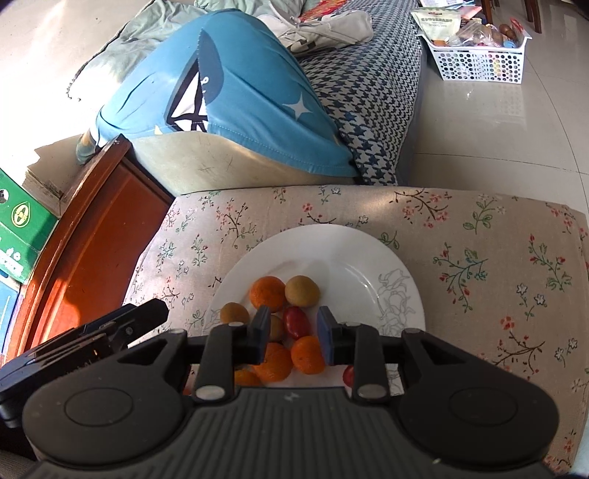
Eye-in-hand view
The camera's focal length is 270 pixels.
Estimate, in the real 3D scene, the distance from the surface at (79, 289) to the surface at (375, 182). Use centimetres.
47.3 cm.
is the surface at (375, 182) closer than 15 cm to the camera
No.
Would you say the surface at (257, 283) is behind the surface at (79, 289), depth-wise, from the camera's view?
No.
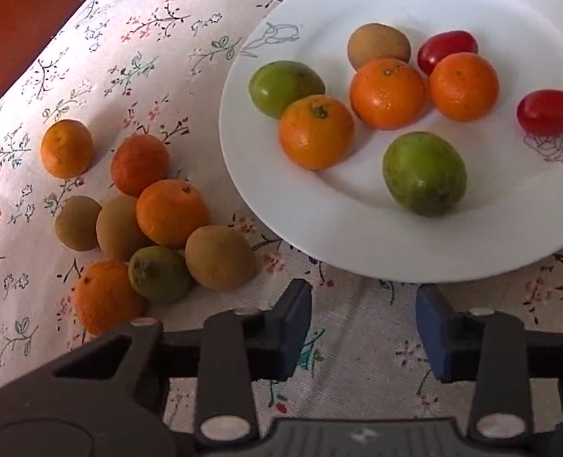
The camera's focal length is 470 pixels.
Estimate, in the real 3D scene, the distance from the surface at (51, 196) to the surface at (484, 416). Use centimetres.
27.3 cm.
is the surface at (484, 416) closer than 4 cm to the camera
No.
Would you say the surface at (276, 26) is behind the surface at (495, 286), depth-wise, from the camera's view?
Yes.
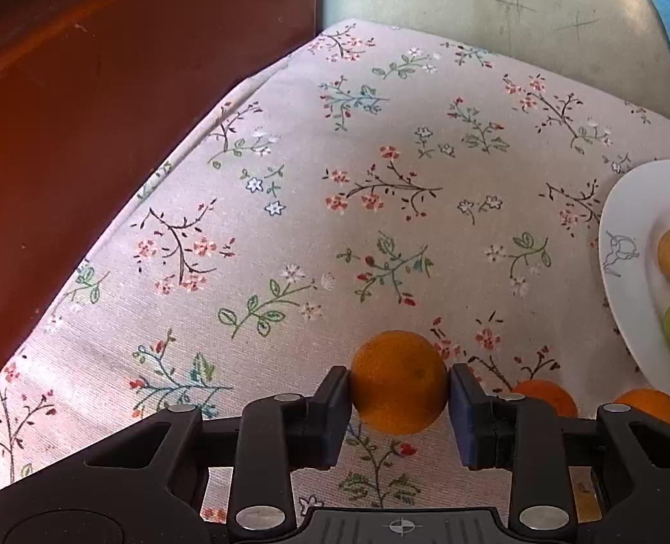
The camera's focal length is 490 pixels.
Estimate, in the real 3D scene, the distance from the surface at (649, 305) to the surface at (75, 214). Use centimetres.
28.4 cm.
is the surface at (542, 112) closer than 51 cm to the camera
Yes.
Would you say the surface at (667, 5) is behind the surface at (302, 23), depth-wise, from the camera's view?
No.
